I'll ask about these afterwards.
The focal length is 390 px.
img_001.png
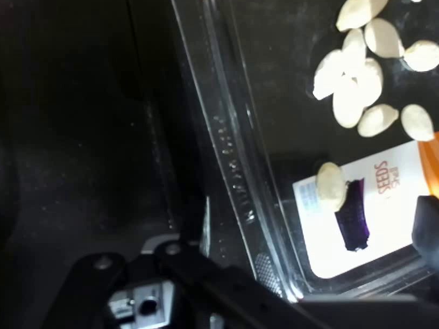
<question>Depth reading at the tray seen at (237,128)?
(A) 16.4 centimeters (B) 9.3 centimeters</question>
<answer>(A)</answer>
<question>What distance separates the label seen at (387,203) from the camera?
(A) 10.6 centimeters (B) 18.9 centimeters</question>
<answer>(B)</answer>
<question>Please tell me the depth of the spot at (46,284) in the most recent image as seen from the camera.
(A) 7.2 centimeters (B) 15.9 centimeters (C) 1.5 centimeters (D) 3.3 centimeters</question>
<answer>(B)</answer>
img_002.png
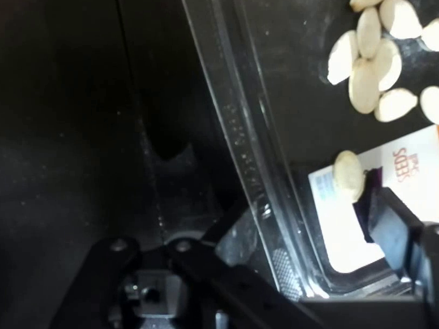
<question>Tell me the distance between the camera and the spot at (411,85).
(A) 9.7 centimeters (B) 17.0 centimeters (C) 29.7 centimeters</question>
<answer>(B)</answer>
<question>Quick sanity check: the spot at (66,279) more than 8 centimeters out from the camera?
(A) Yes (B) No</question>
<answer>(A)</answer>
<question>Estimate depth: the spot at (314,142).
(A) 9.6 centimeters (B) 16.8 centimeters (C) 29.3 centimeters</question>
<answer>(B)</answer>
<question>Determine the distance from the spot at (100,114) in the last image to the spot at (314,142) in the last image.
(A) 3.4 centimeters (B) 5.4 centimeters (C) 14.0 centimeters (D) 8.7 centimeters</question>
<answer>(D)</answer>
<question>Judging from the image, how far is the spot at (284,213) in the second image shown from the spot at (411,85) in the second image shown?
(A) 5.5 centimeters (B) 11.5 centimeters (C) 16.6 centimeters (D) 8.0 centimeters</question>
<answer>(D)</answer>
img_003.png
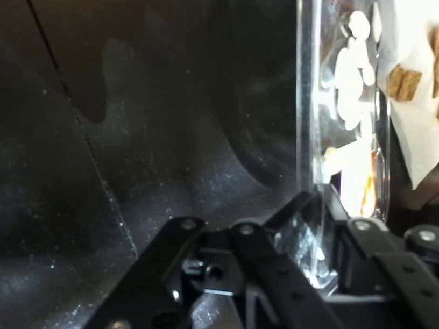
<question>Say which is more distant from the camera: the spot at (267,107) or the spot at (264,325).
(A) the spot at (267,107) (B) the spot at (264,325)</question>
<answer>(A)</answer>
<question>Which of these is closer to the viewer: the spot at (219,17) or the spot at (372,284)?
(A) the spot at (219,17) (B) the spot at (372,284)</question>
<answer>(B)</answer>
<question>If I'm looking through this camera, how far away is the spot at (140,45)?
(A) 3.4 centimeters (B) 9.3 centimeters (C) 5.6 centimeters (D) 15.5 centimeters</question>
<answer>(D)</answer>
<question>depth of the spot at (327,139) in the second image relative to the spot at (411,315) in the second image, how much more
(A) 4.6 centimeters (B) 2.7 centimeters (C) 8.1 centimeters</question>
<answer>(C)</answer>
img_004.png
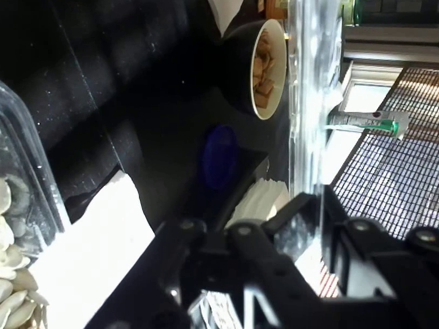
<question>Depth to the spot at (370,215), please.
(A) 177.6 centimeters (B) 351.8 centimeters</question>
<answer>(A)</answer>
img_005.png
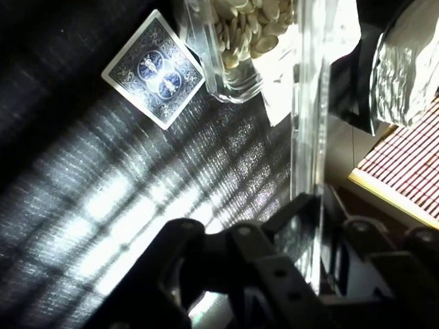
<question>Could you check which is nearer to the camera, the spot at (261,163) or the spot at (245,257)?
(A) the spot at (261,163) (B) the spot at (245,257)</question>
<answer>(B)</answer>
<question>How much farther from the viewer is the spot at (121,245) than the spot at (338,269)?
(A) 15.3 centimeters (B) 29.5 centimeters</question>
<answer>(B)</answer>
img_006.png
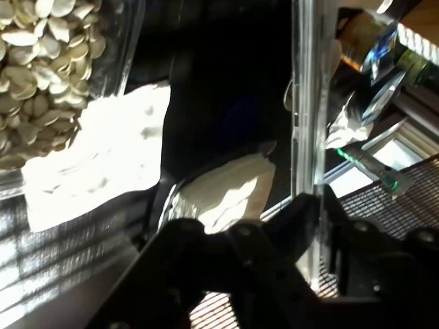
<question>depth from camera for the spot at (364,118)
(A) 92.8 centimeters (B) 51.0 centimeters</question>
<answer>(A)</answer>
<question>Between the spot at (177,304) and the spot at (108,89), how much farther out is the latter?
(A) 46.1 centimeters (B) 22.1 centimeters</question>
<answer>(B)</answer>
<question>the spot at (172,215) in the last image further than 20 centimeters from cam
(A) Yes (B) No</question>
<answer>(A)</answer>
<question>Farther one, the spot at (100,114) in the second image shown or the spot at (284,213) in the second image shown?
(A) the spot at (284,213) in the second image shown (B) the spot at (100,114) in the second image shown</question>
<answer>(A)</answer>
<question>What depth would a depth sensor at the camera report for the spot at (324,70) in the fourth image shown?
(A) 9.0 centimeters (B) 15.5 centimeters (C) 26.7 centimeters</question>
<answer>(B)</answer>
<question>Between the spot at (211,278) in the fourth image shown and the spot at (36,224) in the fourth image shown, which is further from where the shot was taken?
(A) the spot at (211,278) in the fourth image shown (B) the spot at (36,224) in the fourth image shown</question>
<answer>(B)</answer>
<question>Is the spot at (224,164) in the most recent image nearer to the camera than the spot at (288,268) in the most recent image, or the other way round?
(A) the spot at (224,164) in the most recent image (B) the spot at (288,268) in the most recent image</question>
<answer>(B)</answer>
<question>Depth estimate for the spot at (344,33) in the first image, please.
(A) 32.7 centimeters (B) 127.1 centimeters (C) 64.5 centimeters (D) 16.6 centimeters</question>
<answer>(D)</answer>
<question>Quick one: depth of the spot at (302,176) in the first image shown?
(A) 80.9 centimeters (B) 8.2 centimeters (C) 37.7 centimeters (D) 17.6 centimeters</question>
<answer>(D)</answer>
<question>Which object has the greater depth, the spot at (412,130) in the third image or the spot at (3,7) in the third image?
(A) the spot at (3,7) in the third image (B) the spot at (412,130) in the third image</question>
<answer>(B)</answer>
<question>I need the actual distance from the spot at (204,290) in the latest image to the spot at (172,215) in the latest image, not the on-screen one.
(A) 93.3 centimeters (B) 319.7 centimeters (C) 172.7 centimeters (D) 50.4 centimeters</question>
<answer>(D)</answer>
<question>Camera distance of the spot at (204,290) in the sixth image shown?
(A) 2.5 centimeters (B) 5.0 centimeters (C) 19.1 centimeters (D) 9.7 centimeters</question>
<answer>(D)</answer>
